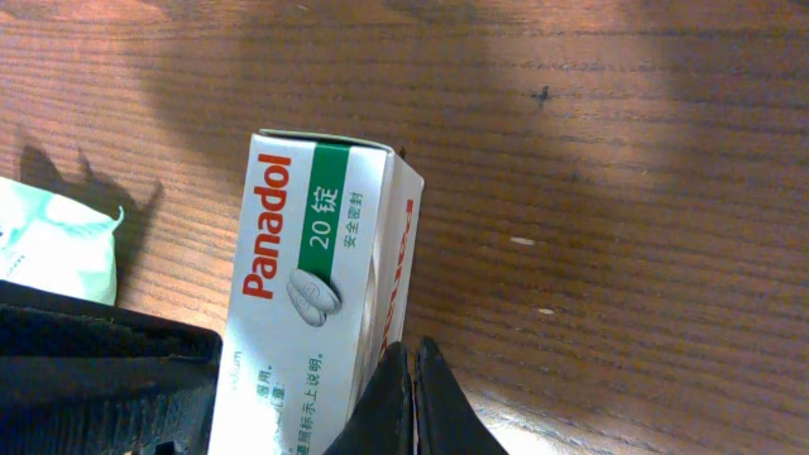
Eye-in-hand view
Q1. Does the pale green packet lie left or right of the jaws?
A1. Left

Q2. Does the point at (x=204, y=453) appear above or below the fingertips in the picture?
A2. Below

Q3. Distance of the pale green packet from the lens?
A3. 12.7 cm

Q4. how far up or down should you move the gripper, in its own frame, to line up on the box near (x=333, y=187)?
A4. 5.1 cm up

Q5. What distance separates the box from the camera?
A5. 6.1 cm

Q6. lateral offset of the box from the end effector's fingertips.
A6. 1.0 cm to the left

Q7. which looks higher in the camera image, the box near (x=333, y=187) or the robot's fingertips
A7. The box near (x=333, y=187)

